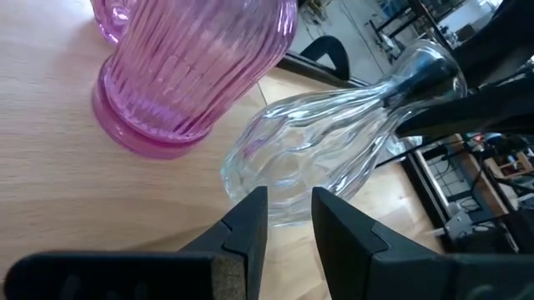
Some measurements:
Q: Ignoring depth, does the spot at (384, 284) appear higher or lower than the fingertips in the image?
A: Lower.
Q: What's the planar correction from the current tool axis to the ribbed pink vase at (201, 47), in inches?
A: 1.5 in left, then 2.3 in up.
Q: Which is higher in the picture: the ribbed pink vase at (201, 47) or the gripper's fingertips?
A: The ribbed pink vase at (201, 47).
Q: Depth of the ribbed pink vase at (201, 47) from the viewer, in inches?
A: Approximately 4.3 in.
